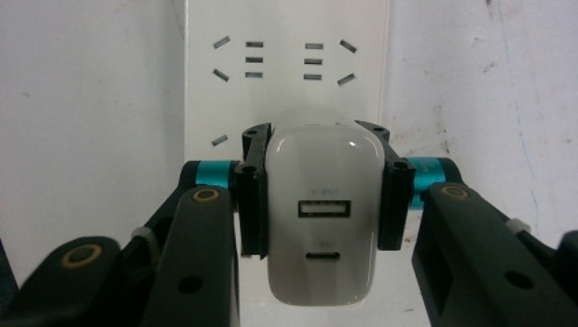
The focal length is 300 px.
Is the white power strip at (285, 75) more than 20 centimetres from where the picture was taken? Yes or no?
no
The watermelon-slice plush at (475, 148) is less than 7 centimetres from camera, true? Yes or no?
I can't spot any watermelon-slice plush.
